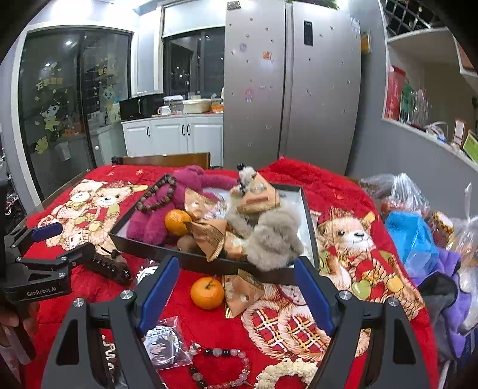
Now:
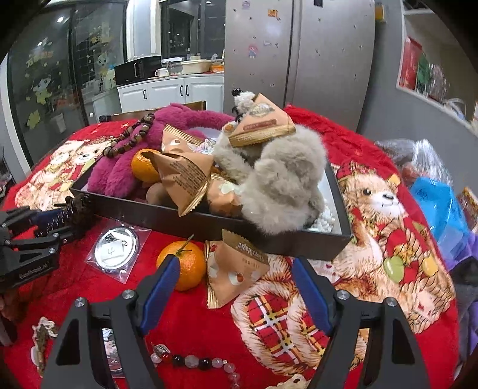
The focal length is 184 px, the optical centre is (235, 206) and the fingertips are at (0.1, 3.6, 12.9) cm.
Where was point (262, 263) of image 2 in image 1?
[260, 289]
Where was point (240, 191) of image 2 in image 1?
[245, 245]
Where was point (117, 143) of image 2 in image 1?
[146, 198]
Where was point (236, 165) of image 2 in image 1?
[242, 227]
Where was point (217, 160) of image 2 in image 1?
[229, 222]
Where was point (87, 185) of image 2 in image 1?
[124, 232]
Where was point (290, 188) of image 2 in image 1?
[276, 244]
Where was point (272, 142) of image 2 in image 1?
[265, 213]
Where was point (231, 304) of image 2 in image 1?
[241, 315]
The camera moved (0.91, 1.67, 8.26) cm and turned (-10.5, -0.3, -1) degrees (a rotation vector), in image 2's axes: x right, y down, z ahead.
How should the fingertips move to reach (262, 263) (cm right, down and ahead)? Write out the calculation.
Same point in image 1: (260, 289)
Lens distortion: too large to triangulate
Depth by eye: about 13.7 cm
Right of the camera: about 2.1 cm
Down from the camera: about 4.4 cm
Offset = (right, down, depth) - fingertips = (2.1, 4.4, 13.7) - (0.1, 3.6, 12.9) = (2.0, 0.8, 0.8) cm
If I closed now, would that point be between the fingertips? maybe
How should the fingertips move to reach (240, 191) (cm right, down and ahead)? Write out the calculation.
Same point in image 1: (245, 245)
Lens distortion: small
With the camera's turn undone = (245, 245) rotated by (10.5, 0.3, 1) degrees = (245, 211)
Shift in y = 211 - 191 = 20 px
Pixels from centre = 211 - 206 = 5 px
Depth = (focal length * move down - pixels from centre * move ahead) / shift = (184 * 1.67 - 5 * 8.26) / 20 = (307.28 - 41.3) / 20 = 265.98 / 20 = 13.3 cm
Right of the camera = (x - centre x) * depth / focal length = (240 - 235) * 13.3 / 184 = 0.4 cm
Down from the camera = (y - centre y) * depth / focal length = (191 - 206) * 13.3 / 184 = -1.1 cm
Offset = (right, down, depth) - fingertips = (0.4, -1.1, 13.3) - (0.1, 3.6, 12.9) = (0.3, -4.7, 0.4) cm
If I closed now, would that point be between the fingertips? no
